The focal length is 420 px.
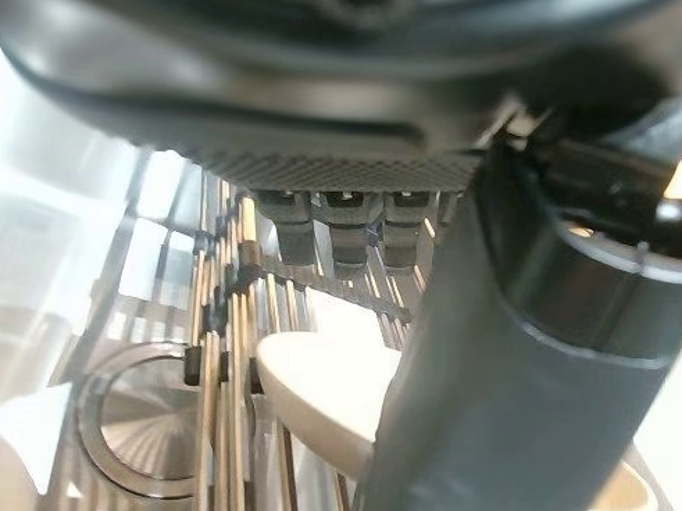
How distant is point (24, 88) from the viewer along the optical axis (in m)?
0.395

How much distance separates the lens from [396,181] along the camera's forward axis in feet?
0.240

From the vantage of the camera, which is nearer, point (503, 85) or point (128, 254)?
point (503, 85)

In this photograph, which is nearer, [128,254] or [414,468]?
[414,468]

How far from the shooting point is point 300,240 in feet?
0.494

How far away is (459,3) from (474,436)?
0.049m

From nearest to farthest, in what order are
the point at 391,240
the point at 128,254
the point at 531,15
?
the point at 531,15 → the point at 391,240 → the point at 128,254

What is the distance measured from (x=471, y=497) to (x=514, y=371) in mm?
23

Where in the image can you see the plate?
[331,383]

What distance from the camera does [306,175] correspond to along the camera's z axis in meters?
0.077

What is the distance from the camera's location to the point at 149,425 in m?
0.386

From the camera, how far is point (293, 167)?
74 mm

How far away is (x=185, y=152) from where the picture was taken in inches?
2.64

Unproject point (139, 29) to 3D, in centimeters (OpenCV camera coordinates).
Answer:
(-2.0, -2.3, 5.0)

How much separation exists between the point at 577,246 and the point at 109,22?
0.053m

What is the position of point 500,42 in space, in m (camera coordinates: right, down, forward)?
(0.017, -0.022, 0.045)

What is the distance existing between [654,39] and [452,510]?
6.4cm

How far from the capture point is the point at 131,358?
0.417 meters
